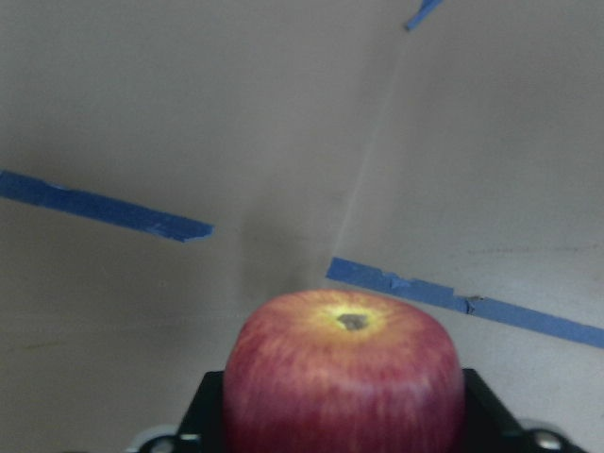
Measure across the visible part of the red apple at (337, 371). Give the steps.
Physical size ≈ 8.1 cm
Edge pixels: (225, 371), (461, 371)
Size in the image = 461 − 225 = 236 px
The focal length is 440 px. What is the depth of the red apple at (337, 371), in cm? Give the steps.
Distance from the camera = focal length × physical size ÷ size in the image = 440 × 8.1 ÷ 236 = 15.1 cm
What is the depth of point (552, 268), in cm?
20.1
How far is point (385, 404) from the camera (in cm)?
13.4
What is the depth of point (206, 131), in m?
0.166
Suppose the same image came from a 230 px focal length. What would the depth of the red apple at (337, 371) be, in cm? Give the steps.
Distance from the camera = focal length × physical size ÷ size in the image = 230 × 8.1 ÷ 236 = 7.9 cm
